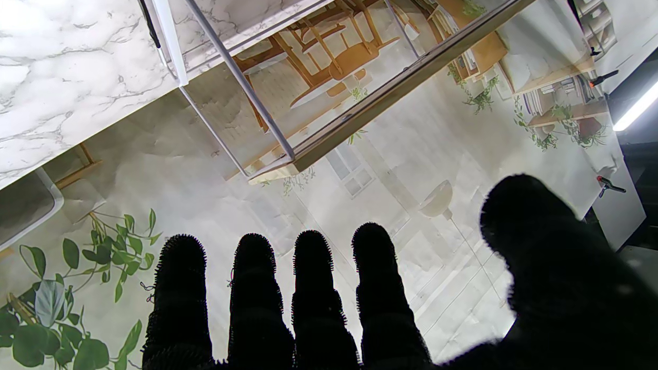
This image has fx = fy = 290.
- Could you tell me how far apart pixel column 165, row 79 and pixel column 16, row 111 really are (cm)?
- 17.2 cm.
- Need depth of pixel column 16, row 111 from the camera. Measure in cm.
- 25.8 cm.
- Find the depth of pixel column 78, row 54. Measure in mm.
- 247 mm.
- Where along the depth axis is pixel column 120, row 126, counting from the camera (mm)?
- 578 mm.
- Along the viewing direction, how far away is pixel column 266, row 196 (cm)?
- 65.1 cm.
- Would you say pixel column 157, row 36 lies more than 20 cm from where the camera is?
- Yes.
